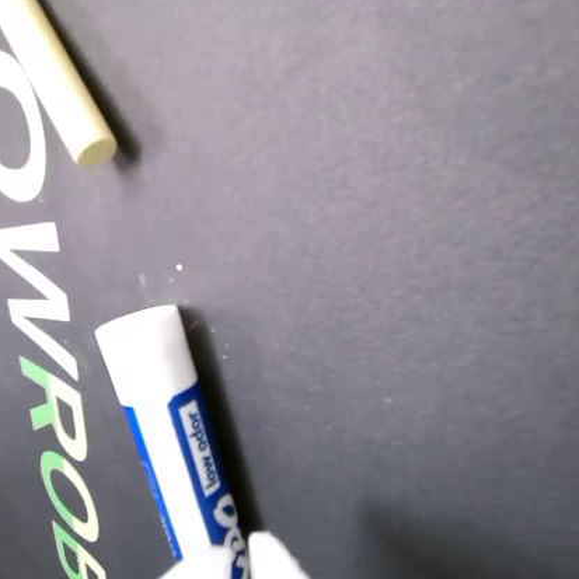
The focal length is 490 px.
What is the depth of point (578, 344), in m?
0.061
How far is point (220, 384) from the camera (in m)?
0.108
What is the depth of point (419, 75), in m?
0.063
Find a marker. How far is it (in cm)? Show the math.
Location: (143, 345)
Edges: (155, 497), (226, 476)
Span in pixels = sqrt((226 - 155)**2 + (497 - 476)**2) = 74 px
Physical span ~ 1.6 cm
Distance from the camera = focal length * physical span / span in pixels = 490 * 1.6 / 74 = 10.6 cm
